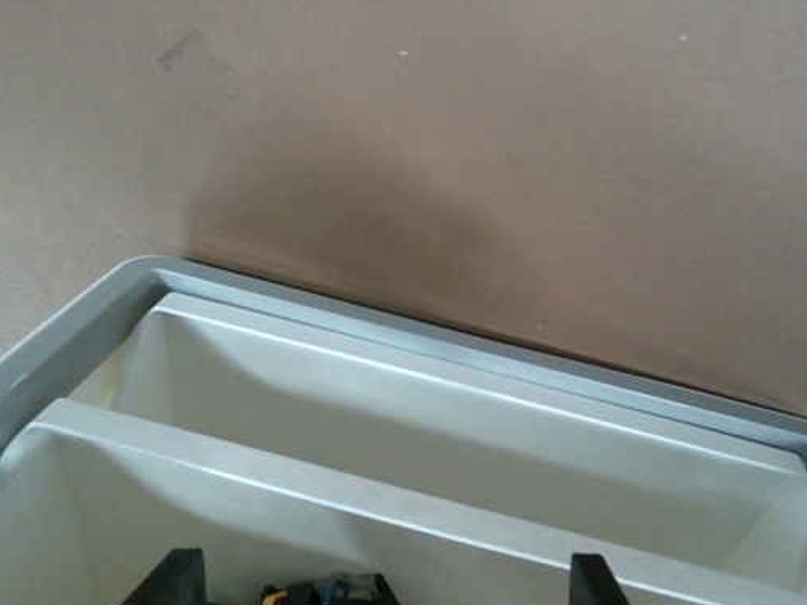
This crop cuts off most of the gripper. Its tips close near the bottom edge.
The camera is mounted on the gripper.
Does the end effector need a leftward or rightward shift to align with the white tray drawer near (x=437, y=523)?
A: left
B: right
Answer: B
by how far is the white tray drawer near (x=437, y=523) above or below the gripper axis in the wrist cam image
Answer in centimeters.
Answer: up by 1.4 centimetres
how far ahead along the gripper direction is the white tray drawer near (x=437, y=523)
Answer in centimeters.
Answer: 0.9 centimetres
